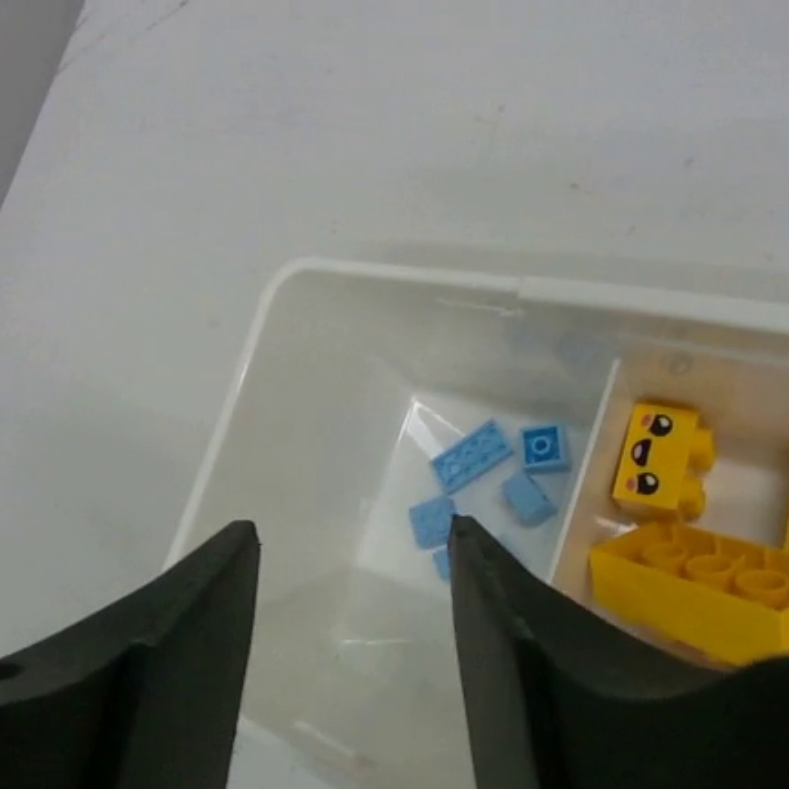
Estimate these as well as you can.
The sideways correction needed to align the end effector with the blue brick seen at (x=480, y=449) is 4.6cm right.
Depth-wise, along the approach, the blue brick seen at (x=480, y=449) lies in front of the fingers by 9.6cm.
